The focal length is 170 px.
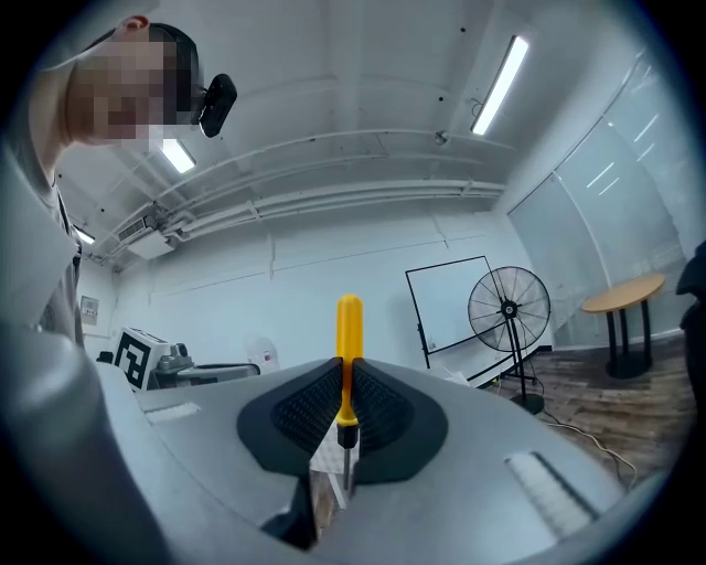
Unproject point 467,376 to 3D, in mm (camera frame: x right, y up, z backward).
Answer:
(1388, -1174, -1614)

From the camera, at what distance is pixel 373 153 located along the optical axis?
215.3 centimetres

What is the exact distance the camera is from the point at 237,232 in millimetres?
2288

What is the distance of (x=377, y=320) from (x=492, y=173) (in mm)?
3058

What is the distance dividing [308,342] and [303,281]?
2.403 feet

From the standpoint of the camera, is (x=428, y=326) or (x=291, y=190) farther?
(x=291, y=190)

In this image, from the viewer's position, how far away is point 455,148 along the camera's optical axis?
2123mm

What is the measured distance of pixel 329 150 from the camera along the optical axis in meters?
2.109

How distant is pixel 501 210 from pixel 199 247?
16.984 ft

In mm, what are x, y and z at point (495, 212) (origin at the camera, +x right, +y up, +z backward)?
(2529, 1187, -2284)

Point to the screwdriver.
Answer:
(350, 356)

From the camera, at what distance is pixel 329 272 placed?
207.2cm

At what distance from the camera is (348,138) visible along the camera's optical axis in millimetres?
1988

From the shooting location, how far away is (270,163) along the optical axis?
2051 mm

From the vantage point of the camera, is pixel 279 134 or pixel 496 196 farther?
pixel 496 196

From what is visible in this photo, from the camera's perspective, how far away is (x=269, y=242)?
2.201m

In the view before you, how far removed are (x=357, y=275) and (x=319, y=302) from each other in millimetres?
577

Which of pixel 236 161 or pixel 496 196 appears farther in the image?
pixel 496 196
